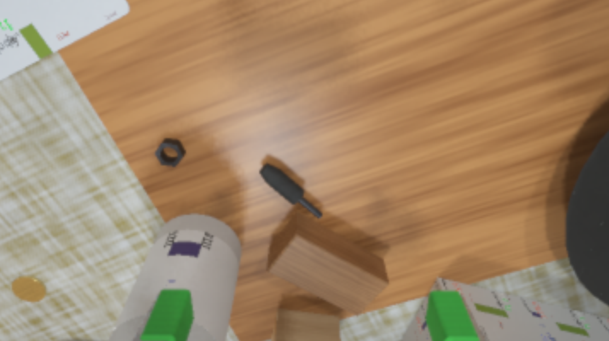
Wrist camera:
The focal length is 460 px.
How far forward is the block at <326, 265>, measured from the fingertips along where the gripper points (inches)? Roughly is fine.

4 inches

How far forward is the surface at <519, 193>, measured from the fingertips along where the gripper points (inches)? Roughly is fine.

5 inches

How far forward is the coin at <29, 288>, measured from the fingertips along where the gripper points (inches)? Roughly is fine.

5 inches

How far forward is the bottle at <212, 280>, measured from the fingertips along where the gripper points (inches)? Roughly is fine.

3 inches

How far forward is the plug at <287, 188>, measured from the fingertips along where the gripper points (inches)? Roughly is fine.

4 inches

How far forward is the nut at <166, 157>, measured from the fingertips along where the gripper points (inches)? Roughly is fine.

4 inches

